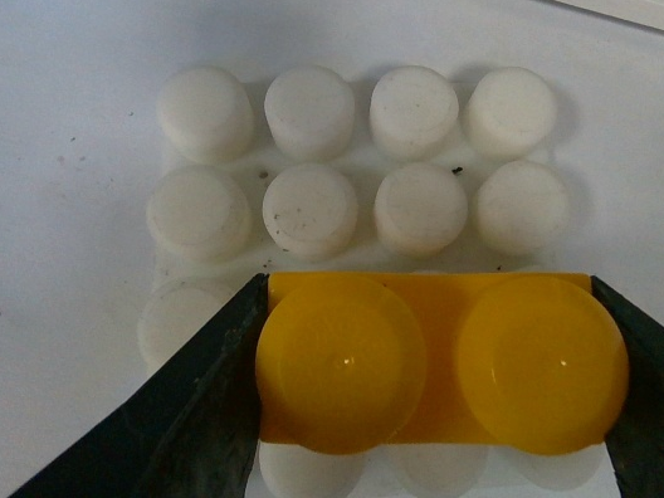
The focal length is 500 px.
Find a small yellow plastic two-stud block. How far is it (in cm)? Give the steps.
Pixel: (372, 359)
Opposite edges: (257, 363), (626, 363)
Size in the image = 626 − 257 = 369 px
Actual size ≈ 5.5 cm
Depth = focal length × actual size ÷ size in the image = 500 × 5.5 ÷ 369 = 7.5 cm
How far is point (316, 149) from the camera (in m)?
0.146
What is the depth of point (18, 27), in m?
0.169
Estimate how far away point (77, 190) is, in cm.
15.5
